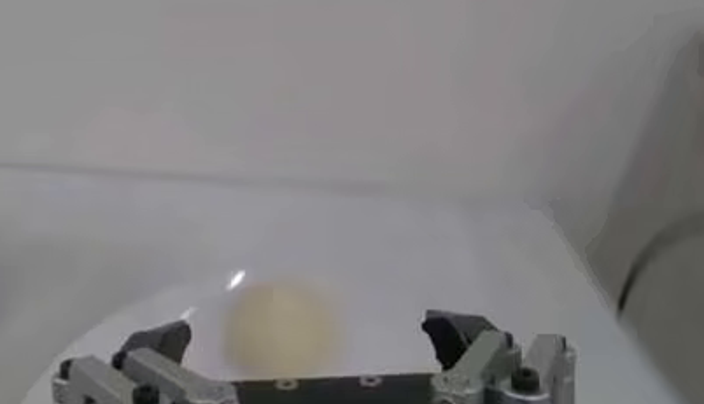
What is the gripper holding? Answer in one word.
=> Nothing
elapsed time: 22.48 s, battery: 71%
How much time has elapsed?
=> 22.48 seconds
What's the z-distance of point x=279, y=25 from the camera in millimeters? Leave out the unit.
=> 584
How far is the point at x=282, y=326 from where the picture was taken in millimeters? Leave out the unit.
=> 425
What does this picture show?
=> A two-fingered gripper is over a white surface, with a blurry pale yellow round object on what looks like a white plate.
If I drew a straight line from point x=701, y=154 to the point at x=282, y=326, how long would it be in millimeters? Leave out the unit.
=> 484
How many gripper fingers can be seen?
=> There are two gripper fingers.
